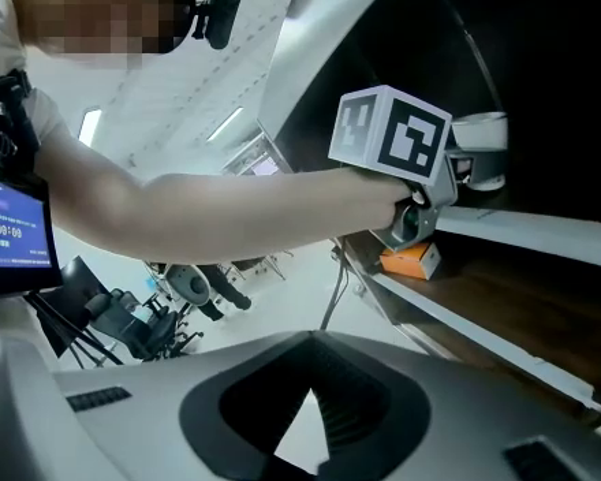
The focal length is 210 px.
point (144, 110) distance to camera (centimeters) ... 239
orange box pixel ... (406, 263)
